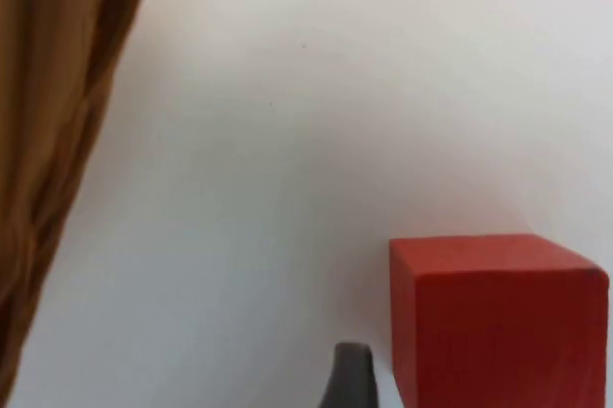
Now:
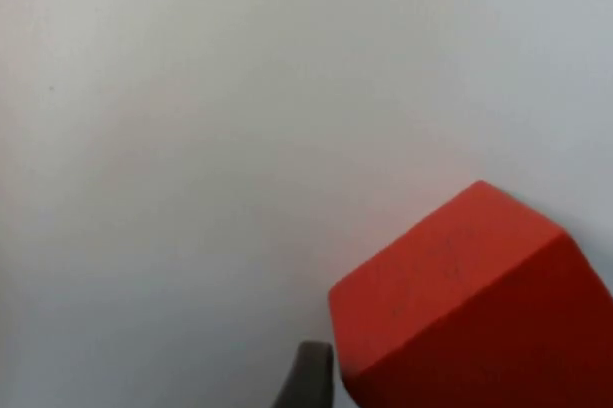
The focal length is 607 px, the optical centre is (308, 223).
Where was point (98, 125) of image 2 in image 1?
[341, 82]
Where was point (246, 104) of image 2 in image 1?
[458, 91]
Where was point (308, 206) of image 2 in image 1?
[483, 182]
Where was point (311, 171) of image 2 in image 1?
[493, 154]
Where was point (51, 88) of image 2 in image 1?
[316, 46]
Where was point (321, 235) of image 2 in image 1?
[487, 207]
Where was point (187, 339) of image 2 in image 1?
[357, 266]
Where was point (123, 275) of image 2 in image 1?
[323, 203]
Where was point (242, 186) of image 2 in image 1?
[436, 154]
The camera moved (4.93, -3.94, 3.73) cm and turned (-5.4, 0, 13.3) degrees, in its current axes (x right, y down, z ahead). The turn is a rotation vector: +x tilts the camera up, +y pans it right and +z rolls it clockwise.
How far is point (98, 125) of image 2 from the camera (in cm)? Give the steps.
Same point in image 1: (341, 82)
Lens distortion: small
Corrected for the turn = (341, 82) rotated by (5.4, 0, -13.3) degrees = (301, 17)
Shift in x = 301 - 98 = 203 px
Pixels from centre = 301 - 308 = -7 px
Depth = (focal length * move right - pixels from centre * move ahead) / shift = (607 * 4.93 - (-7) * 3.73) / 203 = (2992.51 - (-26.11)) / 203 = 3018.62 / 203 = 14.9 cm
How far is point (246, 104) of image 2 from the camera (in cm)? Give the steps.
Same point in image 1: (458, 91)
Lens distortion: small
Corrected for the turn = (458, 91) rotated by (5.4, 0, -13.3) degrees = (420, -2)
Shift in x = 420 - 246 = 174 px
Pixels from centre = 420 - 308 = 112 px
Depth = (focal length * move right - pixels from centre * move ahead) / shift = (607 * 4.93 - 112 * 3.73) / 174 = (2992.51 - 417.76) / 174 = 2574.75 / 174 = 14.8 cm
